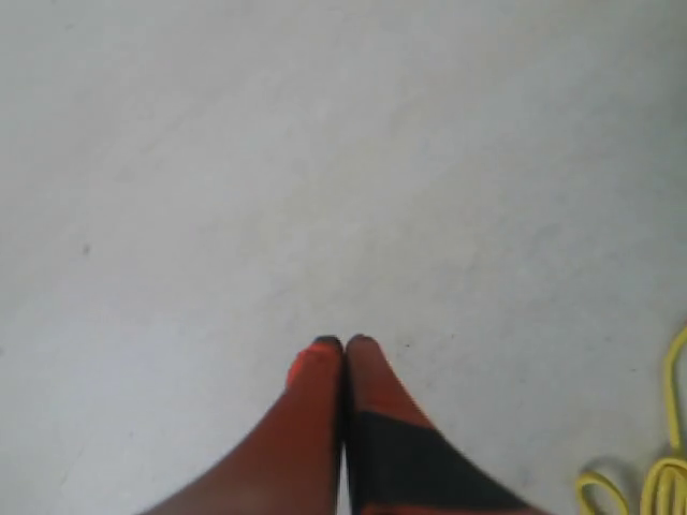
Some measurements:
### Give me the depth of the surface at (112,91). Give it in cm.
Estimated at 32.2 centimeters.

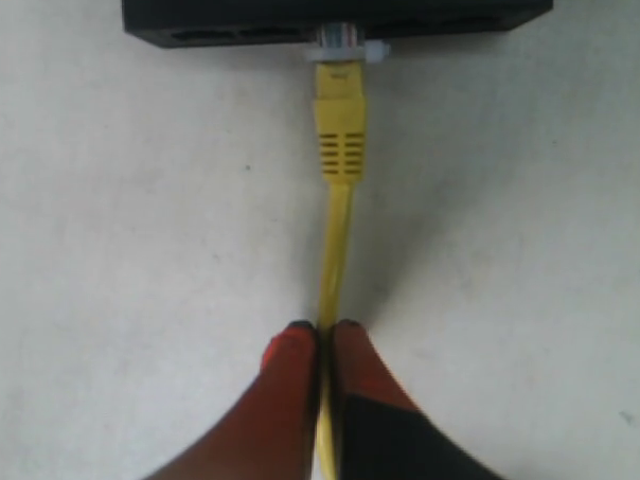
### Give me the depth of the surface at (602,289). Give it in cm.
Estimated at 13.3 centimeters.

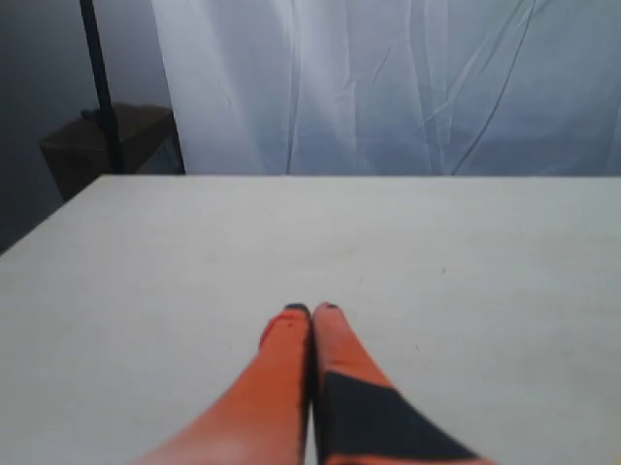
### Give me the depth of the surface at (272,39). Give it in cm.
Estimated at 74.9 centimeters.

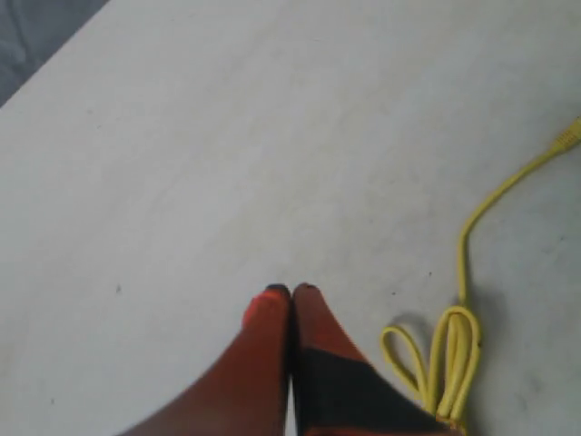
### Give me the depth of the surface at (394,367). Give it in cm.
Estimated at 26.1 centimeters.

